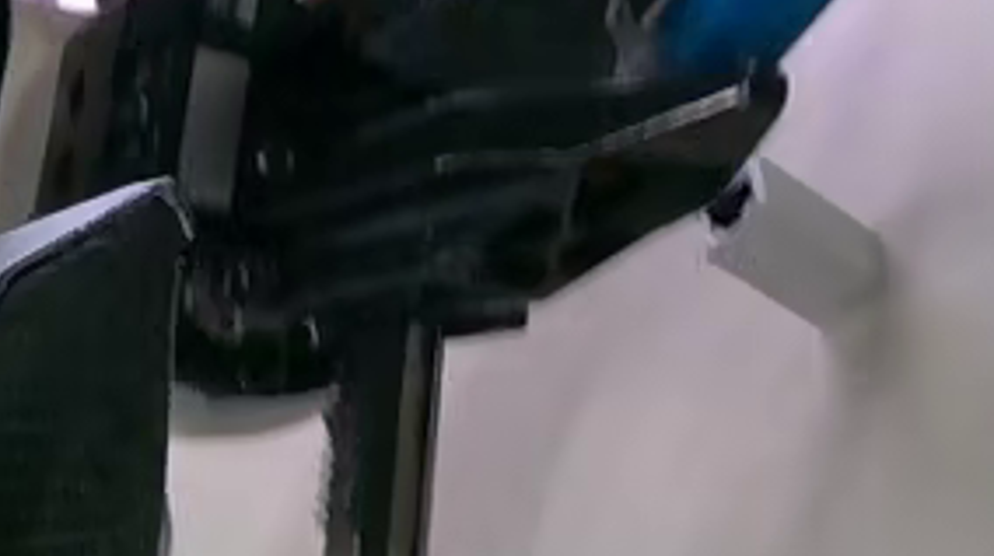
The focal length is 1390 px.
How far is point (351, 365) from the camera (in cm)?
17.7
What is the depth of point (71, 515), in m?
0.08
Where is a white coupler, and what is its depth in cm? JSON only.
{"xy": [806, 243], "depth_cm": 26.8}
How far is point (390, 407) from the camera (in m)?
0.17
